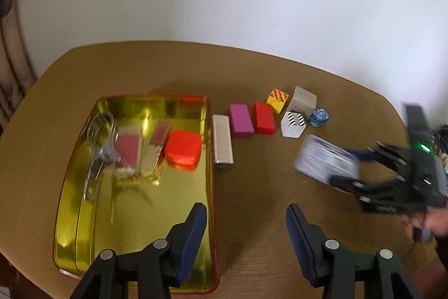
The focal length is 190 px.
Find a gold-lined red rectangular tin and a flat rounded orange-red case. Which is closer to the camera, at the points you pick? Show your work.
Gold-lined red rectangular tin: at (140, 221), depth: about 19.8 cm
Flat rounded orange-red case: at (183, 148), depth: about 24.6 cm
Compare the depths: 19.8 < 24.6
Closer to the camera: gold-lined red rectangular tin
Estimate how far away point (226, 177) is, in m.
0.259
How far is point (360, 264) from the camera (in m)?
0.064
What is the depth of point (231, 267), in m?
0.195
